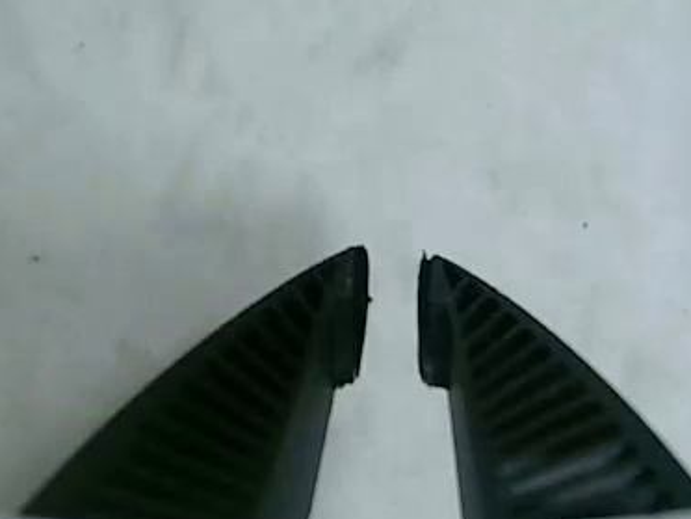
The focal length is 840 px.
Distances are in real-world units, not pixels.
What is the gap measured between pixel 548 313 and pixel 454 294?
4.1cm

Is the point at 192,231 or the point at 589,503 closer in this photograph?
the point at 589,503

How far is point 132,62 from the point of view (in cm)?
15.3

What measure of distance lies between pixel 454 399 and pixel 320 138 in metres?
0.064

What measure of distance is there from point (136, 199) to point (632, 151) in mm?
98

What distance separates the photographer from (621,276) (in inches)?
6.48

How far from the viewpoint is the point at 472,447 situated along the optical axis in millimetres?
99

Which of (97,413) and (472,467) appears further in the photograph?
(97,413)

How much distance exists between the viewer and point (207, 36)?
156 mm

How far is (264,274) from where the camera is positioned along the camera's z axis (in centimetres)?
15.3

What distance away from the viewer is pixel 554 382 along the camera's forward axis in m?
0.107

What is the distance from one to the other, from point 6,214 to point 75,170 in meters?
0.013

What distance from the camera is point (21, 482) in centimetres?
14.4

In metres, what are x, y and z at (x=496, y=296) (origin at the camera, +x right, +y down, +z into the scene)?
(0.023, 0.006, 0.125)

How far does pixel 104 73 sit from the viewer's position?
152 millimetres

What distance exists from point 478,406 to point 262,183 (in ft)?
0.221

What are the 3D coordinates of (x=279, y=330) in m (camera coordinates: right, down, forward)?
(-0.009, 0.009, 0.116)

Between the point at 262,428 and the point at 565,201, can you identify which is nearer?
the point at 262,428

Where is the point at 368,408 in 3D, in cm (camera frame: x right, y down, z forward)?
(0.4, 2.7, 15.4)

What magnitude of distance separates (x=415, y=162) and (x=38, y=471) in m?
0.083

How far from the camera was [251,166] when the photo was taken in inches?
6.09
